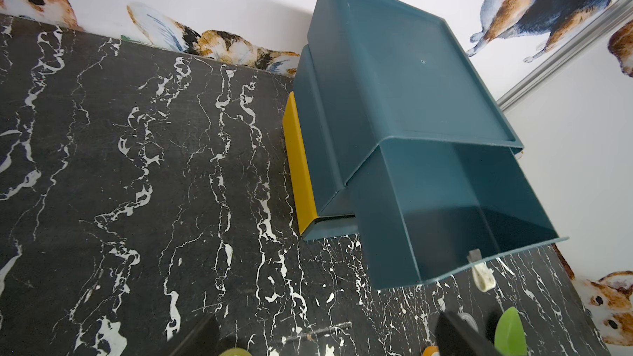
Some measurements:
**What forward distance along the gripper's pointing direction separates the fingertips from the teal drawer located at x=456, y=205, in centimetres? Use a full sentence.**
Counting only the direction the gripper points, the teal drawer located at x=456, y=205 is ahead of the jaw tips by 17.4 centimetres.

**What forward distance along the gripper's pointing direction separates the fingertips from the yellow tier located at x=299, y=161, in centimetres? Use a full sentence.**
Counting only the direction the gripper points, the yellow tier located at x=299, y=161 is ahead of the jaw tips by 25.3 centimetres.

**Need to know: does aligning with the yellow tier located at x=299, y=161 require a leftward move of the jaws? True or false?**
True.

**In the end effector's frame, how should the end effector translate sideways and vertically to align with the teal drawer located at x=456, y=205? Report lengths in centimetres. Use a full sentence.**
The alignment correction needed for the teal drawer located at x=456, y=205 in the gripper's own frame is 14.7 centimetres right and 4.8 centimetres down.

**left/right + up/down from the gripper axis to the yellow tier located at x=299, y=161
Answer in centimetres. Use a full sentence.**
In the tool frame, pointing the fingers straight at the yellow tier located at x=299, y=161 calls for a shift of 4.2 centimetres left and 2.6 centimetres down.

